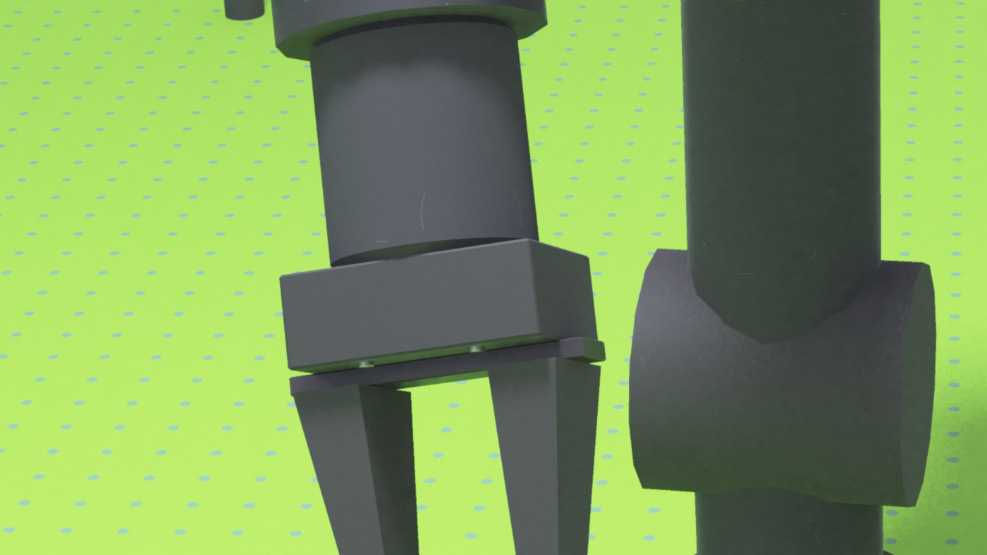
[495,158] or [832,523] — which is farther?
[832,523]

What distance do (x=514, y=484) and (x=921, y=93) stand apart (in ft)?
4.074

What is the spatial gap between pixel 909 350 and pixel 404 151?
18.77 inches

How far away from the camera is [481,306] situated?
0.960 meters

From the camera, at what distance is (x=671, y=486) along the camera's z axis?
144.3 centimetres

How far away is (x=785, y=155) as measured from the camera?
53.94 inches

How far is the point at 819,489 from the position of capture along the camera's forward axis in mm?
1420

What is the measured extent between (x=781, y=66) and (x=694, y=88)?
0.143 feet

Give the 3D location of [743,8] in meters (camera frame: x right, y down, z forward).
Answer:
(0.100, -0.108, 1.351)

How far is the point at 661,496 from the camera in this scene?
167.2 centimetres

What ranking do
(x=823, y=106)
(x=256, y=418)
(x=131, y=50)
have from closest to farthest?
(x=823, y=106)
(x=256, y=418)
(x=131, y=50)

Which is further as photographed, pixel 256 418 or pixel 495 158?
pixel 256 418

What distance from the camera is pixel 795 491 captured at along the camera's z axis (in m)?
1.426

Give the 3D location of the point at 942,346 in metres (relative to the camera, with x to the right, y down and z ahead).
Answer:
(0.240, 0.037, 1.813)

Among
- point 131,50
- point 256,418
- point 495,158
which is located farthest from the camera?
point 131,50

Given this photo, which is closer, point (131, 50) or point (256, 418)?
point (256, 418)

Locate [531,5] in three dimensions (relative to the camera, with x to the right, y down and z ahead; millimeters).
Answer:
(11, -79, 987)

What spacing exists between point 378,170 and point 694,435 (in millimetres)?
466

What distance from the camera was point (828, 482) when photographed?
1.413 m

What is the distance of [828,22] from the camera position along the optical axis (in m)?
1.353

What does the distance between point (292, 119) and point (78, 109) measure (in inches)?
5.82

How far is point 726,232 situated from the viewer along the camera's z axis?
139.2 cm

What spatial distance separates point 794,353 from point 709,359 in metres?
0.035
